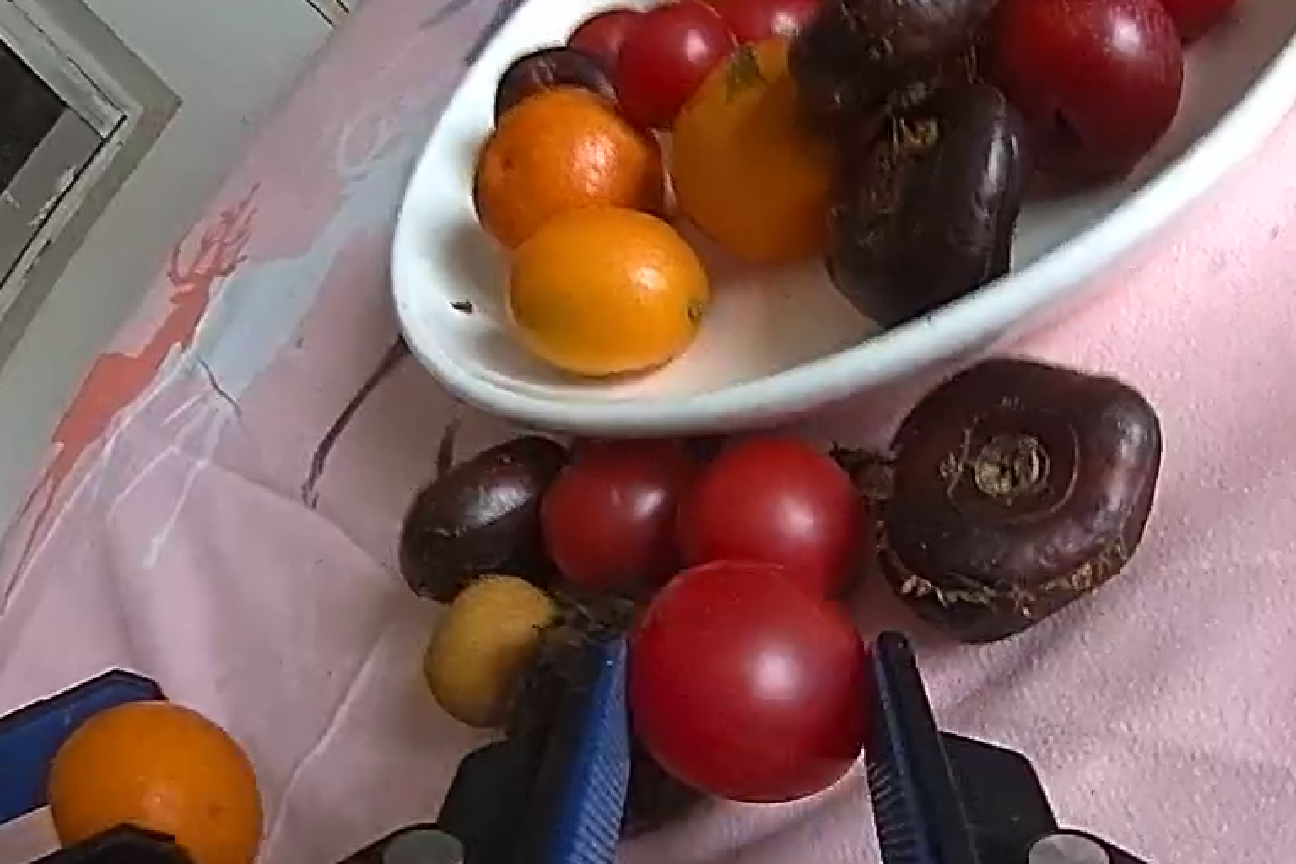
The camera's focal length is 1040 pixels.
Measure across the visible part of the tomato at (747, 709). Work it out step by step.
Real size ≈ 2.9 cm
Endpoints: (747, 561), (747, 800)
Size in the image = 800 - 561 = 239 px
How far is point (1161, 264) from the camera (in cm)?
17.5
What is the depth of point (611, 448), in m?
0.186
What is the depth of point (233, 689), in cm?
25.1
